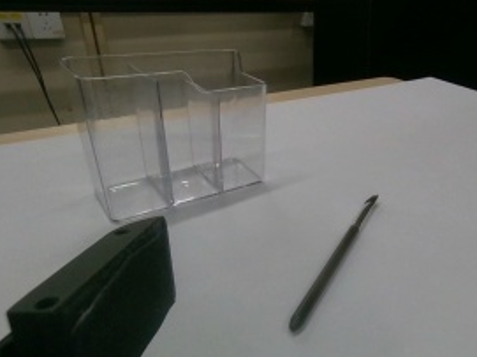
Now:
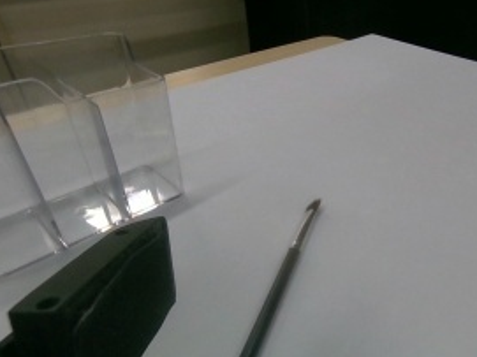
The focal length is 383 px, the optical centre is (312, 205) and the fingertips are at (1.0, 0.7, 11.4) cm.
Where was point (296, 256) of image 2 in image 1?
[355, 233]
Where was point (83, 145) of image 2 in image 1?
[194, 138]
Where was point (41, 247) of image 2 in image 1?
[157, 203]
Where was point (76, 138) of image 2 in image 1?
[189, 132]
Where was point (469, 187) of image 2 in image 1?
out of view
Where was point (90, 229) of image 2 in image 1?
[190, 199]
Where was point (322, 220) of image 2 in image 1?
[378, 212]
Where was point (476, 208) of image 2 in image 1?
out of view
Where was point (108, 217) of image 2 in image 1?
[206, 190]
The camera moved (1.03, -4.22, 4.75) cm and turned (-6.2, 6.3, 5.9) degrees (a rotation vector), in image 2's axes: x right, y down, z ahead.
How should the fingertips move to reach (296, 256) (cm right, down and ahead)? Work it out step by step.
In image 1: (355, 233)
Lens distortion: small
Without the rotation = (355, 233) rotated by (6.2, -6.3, -5.9) degrees = (313, 189)
Shift in y = 189 − 256 = -67 px
Pixels from centre = 189 − 205 = -16 px
Depth = (focal length × move down − pixels from centre × move ahead) / shift = (383 × (-4.22) − (-16) × 4.75) / (-67) = (-1616.26 − (-76)) / (-67) = -1540.26 / (-67) = 23.0 cm
Right of the camera = (x − centre x) × depth / focal length = (296 − 312) × 23.0 / 383 = -1.0 cm
Down from the camera = (y − centre y) × depth / focal length = (256 − 205) × 23.0 / 383 = 3.1 cm
From the fingertips = (right, down, depth) − fingertips = (-1.0, 3.1, 23.0) − (1.0, 0.7, 11.4) = (-2.0, 2.4, 11.6) cm
Between the fingers? no
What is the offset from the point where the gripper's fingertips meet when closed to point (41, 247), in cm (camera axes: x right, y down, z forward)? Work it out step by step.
In image 1: (157, 203)
Lens distortion: small
Without the rotation = (157, 203) rotated by (6.2, -6.3, -5.9) degrees = (103, 179)
Shift in y = 179 − 247 = -68 px
Pixels from centre = 179 − 205 = -26 px
Depth = (focal length × move down − pixels from centre × move ahead) / shift = (383 × (-4.22) − (-26) × 4.75) / (-68) = (-1616.26 − (-123.5)) / (-68) = -1492.76 / (-68) = 22.0 cm
Right of the camera ≈ -15.7 cm
Down from the camera ≈ 2.4 cm
From the fingertips = (right, down, depth) − fingertips = (-15.7, 2.4, 22.0) − (1.0, 0.7, 11.4) = (-16.7, 1.7, 10.6) cm
Between the fingers? no
